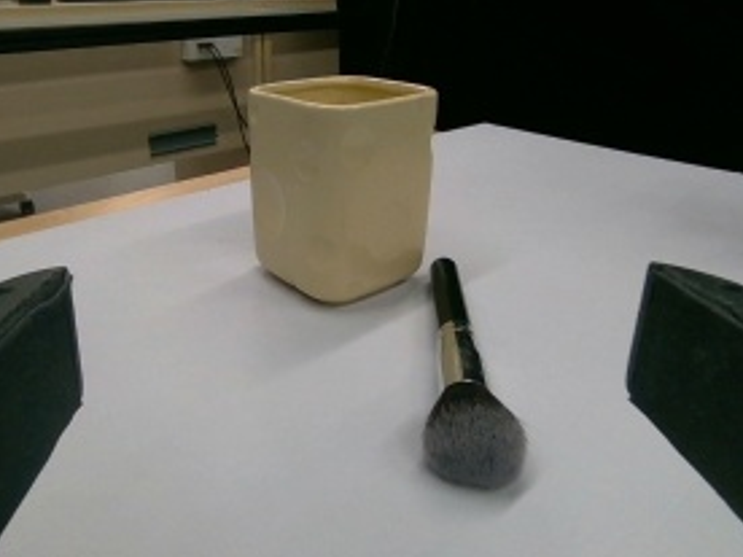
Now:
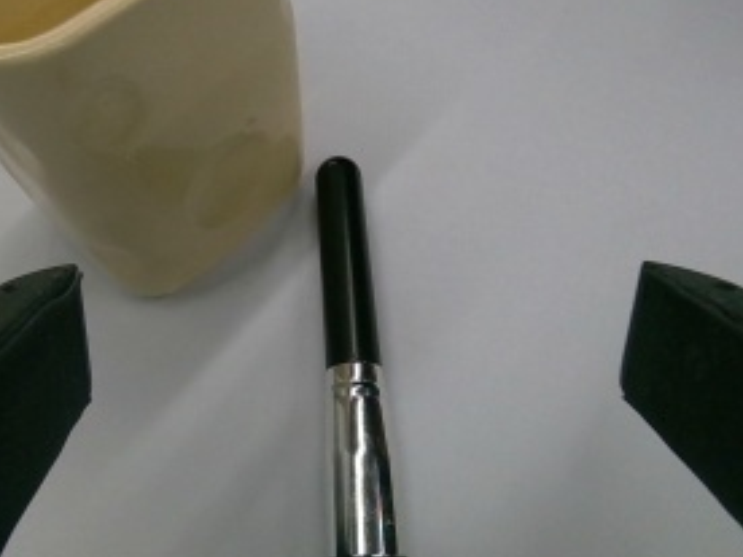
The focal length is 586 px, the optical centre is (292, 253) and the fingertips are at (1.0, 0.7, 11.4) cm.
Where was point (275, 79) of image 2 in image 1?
[420, 180]
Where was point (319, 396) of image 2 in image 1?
[430, 362]
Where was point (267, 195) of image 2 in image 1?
[402, 261]
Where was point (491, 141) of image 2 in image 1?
[543, 272]
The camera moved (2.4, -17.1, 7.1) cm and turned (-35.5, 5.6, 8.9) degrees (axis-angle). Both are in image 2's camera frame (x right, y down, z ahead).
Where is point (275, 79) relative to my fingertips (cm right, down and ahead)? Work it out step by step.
In image 1: (420, 180)
Lens distortion: small
Corrected for the turn = (420, 180) rotated by (35.5, -5.6, -8.9) degrees = (341, -303)
Shift in y = -303 − 79 = -382 px
Pixels from centre = -303 − 253 = -556 px
Depth = (focal length × move down − pixels from centre × move ahead) ÷ shift = (586 × (-17.1) − (-556) × 7.1) ÷ (-382) = (-10020.6 − (-3947.6)) ÷ (-382) = -6073 ÷ (-382) = 15.9 cm
Right of the camera = (x − centre x) × depth ÷ focal length = (275 − 292) × 15.9 ÷ 586 = -0.5 cm
Down from the camera = (y − centre y) × depth ÷ focal length = (79 − 253) × 15.9 ÷ 586 = -4.7 cm
From the fingertips = (right, down, depth) − fingertips = (-0.5, -4.7, 15.9) − (1.0, 0.7, 11.4) = (-1.5, -5.4, 4.5) cm
Between the fingers? no
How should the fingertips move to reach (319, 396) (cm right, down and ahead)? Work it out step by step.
In image 1: (430, 362)
Lens distortion: small
Corrected for the turn = (430, 362) rotated by (35.5, -5.6, -8.9) degrees = (365, -38)
Shift in y = -38 − 396 = -434 px
Pixels from centre = -38 − 253 = -291 px
Depth = (focal length × move down − pixels from centre × move ahead) ÷ shift = (586 × (-17.1) − (-291) × 7.1) ÷ (-434) = (-10020.6 − (-2066.1)) ÷ (-434) = -7954.5 ÷ (-434) = 18.3 cm
Right of the camera = (x − centre x) × depth ÷ focal length = (319 − 292) × 18.3 ÷ 586 = 0.8 cm
Down from the camera = (y − centre y) × depth ÷ focal length = (396 − 253) × 18.3 ÷ 586 = 4.5 cm
From the fingertips = (right, down, depth) − fingertips = (0.8, 4.5, 18.3) − (1.0, 0.7, 11.4) = (-0.2, 3.8, 6.9) cm
Between the fingers? no
